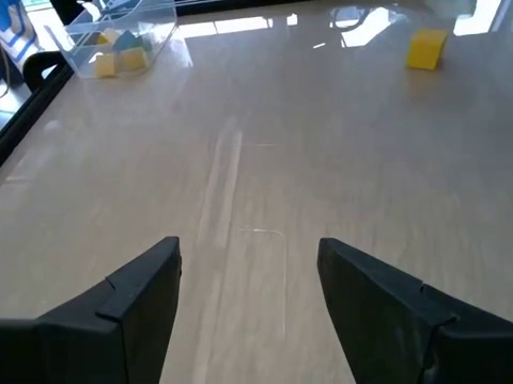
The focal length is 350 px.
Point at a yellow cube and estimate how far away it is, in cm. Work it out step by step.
Pixel: (426, 44)
Opposite edges: (421, 68), (431, 29)
Span in pixels = sqrt((431 - 421)**2 + (68 - 29)**2) = 40 px
Actual span ~ 4.1 cm
Depth = focal length * actual span / span in pixels = 350 * 4.1 / 40 = 35.9 cm
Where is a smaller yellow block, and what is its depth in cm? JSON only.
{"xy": [104, 65], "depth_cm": 48.9}
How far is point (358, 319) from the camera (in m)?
0.081
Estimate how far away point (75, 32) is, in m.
0.461
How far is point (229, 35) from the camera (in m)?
0.507
